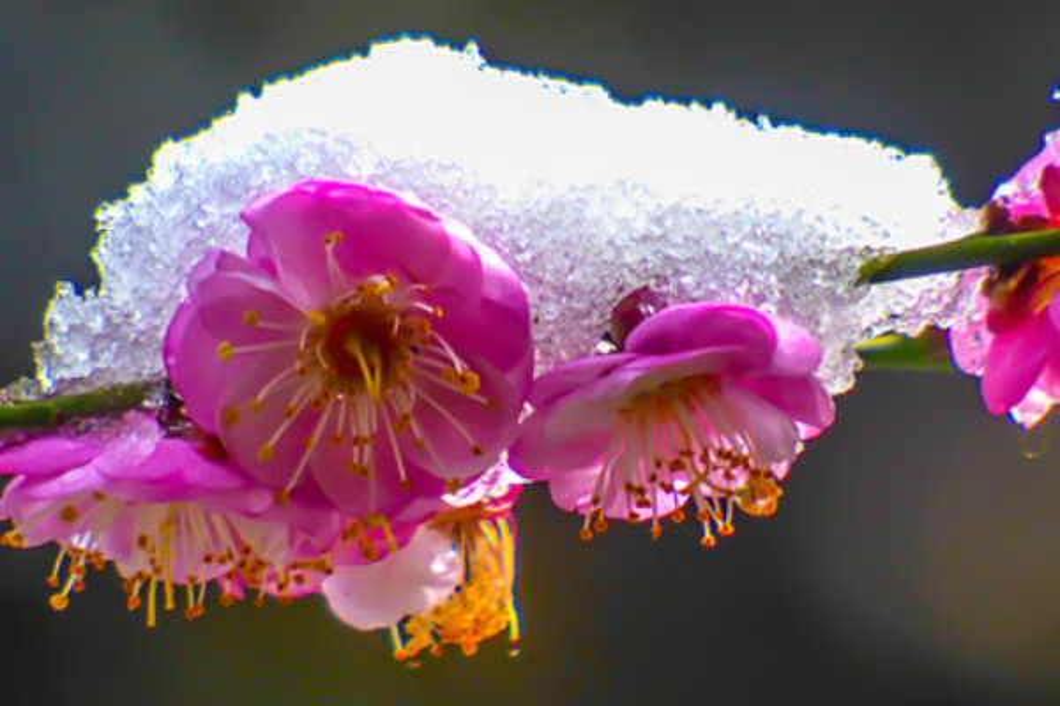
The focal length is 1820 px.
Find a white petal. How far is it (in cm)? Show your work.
Position in the image: (396, 583)
Edges: (333, 609), (458, 556)
Span in pixels = sqrt((458 - 333)**2 + (609 - 556)**2) = 136 px
Physical span ~ 1.1 cm
Distance = focal length * physical span / span in pixels = 1820 * 1.1 / 136 = 14.7 cm
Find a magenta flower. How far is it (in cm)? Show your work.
Position in the image: (354, 348)
Edges: (184, 302), (523, 394)
Span in pixels = sqrt((523 - 184)**2 + (394 - 302)**2) = 351 px
Physical span ~ 2.3 cm
Distance = focal length * physical span / span in pixels = 1820 * 2.3 / 351 = 11.9 cm
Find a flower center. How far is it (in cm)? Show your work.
Position in the image: (363, 378)
Edges: (221, 413), (476, 375)
Span in pixels = sqrt((476 - 221)**2 + (413 - 375)**2) = 258 px
Physical span ~ 1.7 cm
Distance = focal length * physical span / span in pixels = 1820 * 1.7 / 258 = 12.0 cm
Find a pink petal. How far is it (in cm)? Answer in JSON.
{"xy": [195, 366], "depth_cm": 11.6}
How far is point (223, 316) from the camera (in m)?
0.12
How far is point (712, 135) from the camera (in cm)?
13.2
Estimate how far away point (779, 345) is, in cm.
11.7
